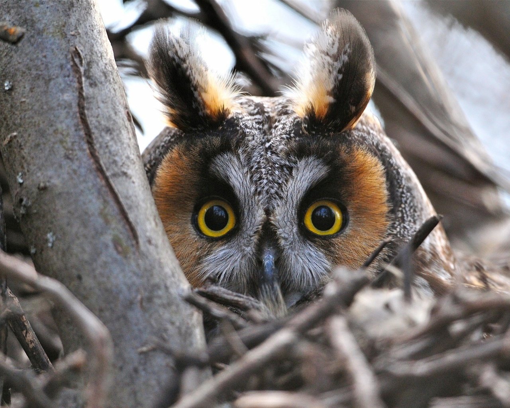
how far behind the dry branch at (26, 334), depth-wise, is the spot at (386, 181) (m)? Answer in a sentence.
Relative to the dry branch at (26, 334), the spot at (386, 181) is further back by 0.07 meters.

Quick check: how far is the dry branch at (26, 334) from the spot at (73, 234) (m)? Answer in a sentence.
In the real scene, the dry branch at (26, 334) and the spot at (73, 234) are separated by 0.05 meters, point to point.

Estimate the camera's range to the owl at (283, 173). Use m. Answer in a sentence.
The depth of the owl at (283, 173) is 0.35 meters.

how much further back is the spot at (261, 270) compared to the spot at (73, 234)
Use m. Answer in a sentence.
The depth offset of the spot at (261, 270) relative to the spot at (73, 234) is 0.07 meters.

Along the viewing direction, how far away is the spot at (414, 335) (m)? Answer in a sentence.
From the viewpoint of this photo, the spot at (414, 335) is 0.25 meters away.

